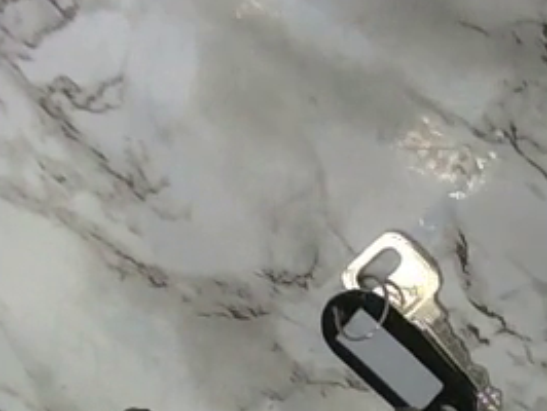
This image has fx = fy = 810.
Q: For this image, determine the depth of the point at (198, 101). (in centimetres)
A: Approximately 22.6 cm
Q: If I'm looking through this camera, how far away is the point at (284, 105)? (in centimetres)
A: Approximately 21.2 cm
Q: How far away does the point at (293, 317) sit from the point where this was shot? (in centimetres)
A: Approximately 22.5 cm
Q: If you measured from the camera, how much farther would the point at (149, 25) be than the point at (513, 307)? (in centimetres)
A: Approximately 3.9 cm
Q: Does the gap between the lens and the point at (190, 354) exceed 10 cm? Write 1 for yes and 0 for no.
A: 1
